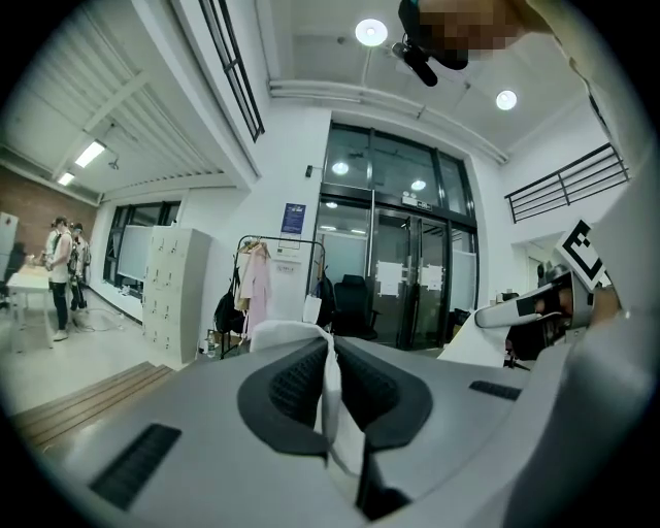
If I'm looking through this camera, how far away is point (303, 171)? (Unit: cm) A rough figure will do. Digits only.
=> 234
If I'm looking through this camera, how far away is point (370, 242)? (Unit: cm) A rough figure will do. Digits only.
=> 256
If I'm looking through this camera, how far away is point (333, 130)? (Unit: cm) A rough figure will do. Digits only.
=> 299
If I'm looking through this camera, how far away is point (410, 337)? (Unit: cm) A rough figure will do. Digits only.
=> 248
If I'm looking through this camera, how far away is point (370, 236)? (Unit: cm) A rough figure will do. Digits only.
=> 258
